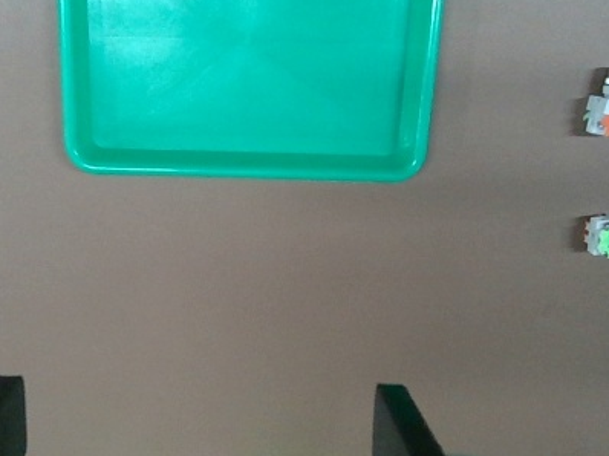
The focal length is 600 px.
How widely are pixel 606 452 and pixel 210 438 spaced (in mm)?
457

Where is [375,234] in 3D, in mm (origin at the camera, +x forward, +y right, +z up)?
(617, 71, -6)

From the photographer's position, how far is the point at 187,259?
604 mm

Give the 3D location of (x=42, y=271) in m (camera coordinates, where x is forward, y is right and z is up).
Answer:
(0.592, -0.272, -0.046)

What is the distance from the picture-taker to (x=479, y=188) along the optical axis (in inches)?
24.11

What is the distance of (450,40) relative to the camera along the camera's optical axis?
55.8 cm

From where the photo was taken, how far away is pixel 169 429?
671 millimetres

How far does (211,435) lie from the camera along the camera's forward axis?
2.228 ft

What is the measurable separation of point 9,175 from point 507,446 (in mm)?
624

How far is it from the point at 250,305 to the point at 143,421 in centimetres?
18.8

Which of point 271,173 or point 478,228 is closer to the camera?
point 271,173

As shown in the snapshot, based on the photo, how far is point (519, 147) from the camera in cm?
60.2

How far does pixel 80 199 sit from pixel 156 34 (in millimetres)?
180

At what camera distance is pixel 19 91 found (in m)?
0.53

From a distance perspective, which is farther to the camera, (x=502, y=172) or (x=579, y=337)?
(x=579, y=337)

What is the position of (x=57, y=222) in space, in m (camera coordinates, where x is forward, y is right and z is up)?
(0.576, -0.249, 0.005)

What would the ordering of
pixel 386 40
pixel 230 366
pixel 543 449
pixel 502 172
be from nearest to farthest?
1. pixel 386 40
2. pixel 502 172
3. pixel 230 366
4. pixel 543 449

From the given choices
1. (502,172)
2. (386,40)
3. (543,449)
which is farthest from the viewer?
(543,449)

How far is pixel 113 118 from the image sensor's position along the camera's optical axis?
1.798 ft

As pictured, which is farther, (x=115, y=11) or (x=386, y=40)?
(x=386, y=40)

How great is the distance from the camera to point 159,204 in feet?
1.91

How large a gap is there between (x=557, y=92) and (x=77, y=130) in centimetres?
45.8

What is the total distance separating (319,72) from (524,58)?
193 millimetres
